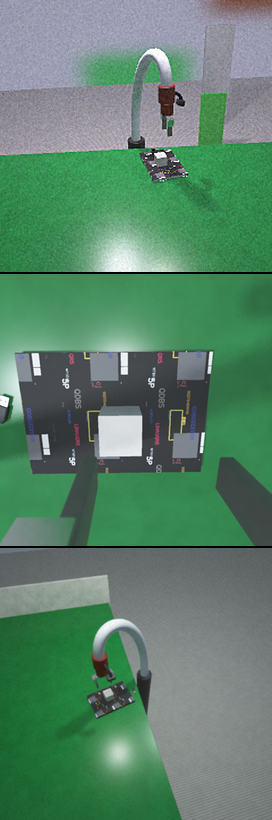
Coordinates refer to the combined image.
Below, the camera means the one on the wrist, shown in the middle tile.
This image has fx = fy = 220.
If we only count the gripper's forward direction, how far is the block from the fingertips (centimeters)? ~11.5 centimetres.
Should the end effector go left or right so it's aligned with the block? Left.
